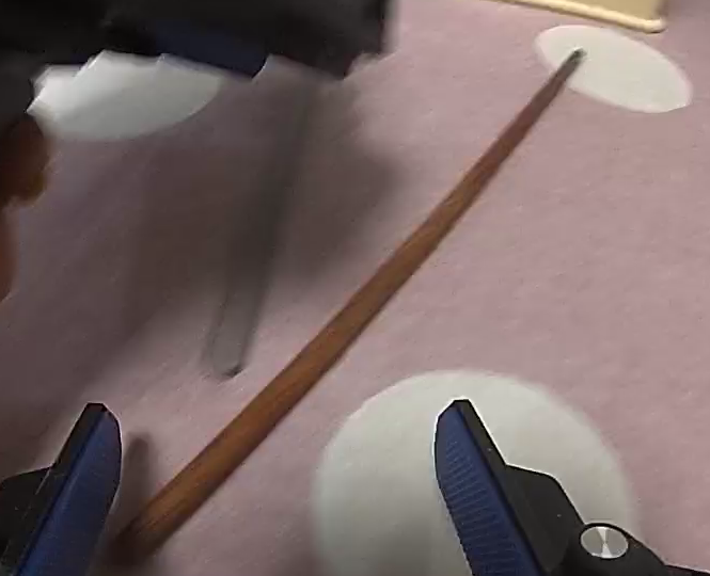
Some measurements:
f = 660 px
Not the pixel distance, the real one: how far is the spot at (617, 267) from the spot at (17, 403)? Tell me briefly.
Roughly 16.0 cm.
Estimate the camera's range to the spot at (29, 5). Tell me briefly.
Maybe 7.0 cm.
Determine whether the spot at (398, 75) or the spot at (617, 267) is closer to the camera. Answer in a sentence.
The spot at (617, 267) is closer to the camera.
